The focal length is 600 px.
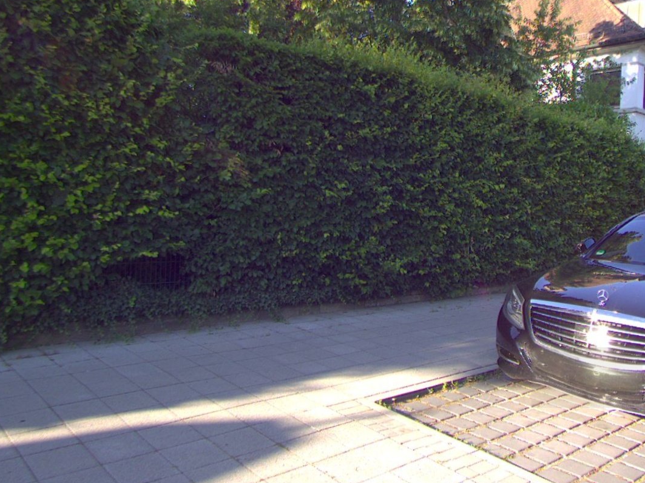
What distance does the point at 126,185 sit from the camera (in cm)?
540

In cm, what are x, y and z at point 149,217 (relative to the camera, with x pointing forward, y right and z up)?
(555, -157, 21)

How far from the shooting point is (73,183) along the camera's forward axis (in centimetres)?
510

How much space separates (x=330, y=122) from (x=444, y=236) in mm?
2455

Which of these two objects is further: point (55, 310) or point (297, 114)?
point (297, 114)

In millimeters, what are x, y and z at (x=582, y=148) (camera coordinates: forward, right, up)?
(10295, 4546, 1557)

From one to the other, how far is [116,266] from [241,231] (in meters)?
1.25

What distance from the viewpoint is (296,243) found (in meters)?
6.65

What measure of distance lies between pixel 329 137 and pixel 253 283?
1.74 metres

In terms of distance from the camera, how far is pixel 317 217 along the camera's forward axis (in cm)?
673

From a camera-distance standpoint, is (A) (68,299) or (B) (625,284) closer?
(B) (625,284)

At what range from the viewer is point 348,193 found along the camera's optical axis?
7025 mm

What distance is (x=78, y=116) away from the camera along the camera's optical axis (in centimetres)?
507

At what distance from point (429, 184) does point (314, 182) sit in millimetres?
1891

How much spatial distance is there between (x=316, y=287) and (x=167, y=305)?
181cm

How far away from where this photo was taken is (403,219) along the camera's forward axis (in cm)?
759

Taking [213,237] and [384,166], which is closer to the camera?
[213,237]

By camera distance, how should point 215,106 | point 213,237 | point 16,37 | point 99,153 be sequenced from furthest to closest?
point 215,106, point 213,237, point 99,153, point 16,37

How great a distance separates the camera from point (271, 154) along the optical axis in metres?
6.29

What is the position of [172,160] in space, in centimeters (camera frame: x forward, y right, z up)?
(568, -141, 74)

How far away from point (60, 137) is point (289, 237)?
2540 mm

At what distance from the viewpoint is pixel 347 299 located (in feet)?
24.5

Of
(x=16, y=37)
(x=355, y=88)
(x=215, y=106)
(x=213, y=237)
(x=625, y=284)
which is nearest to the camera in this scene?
(x=625, y=284)
